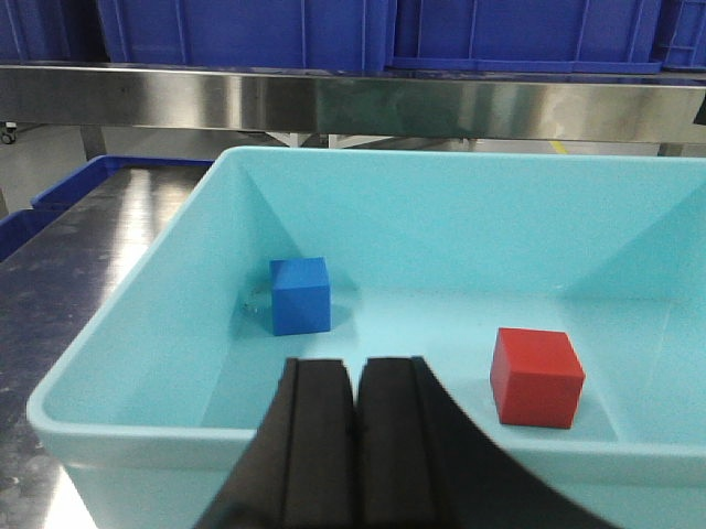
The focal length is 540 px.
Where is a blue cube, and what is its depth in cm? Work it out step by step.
Position in the image: (300, 293)
Edge pixels: (298, 258), (302, 333)
Span in pixels = √((302 − 298)² + (333 − 258)²) = 75 px
Real span ≈ 4.8 cm
Distance from the camera = focal length × real span / span in pixels = 540 × 4.8 / 75 = 34.6 cm
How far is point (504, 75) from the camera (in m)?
0.59
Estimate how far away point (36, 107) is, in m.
0.56
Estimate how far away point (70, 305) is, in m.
0.33
